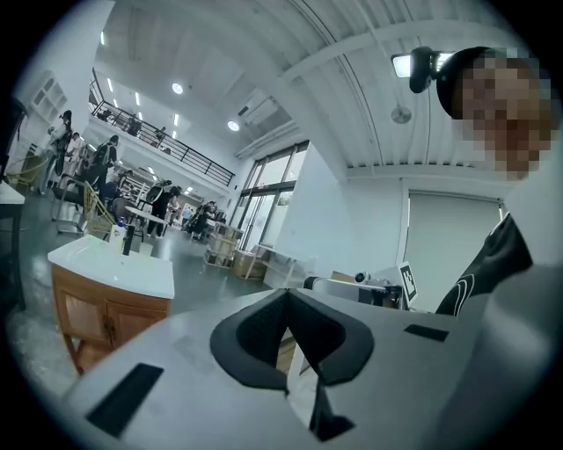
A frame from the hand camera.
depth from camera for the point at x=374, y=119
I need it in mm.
1166 mm.
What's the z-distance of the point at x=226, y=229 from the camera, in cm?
258.0 cm.
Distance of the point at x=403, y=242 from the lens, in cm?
144.1 cm.
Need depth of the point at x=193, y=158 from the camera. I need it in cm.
503.9 cm.
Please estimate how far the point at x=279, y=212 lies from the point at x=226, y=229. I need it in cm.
166.8 cm.
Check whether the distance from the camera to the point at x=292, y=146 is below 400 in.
Yes.
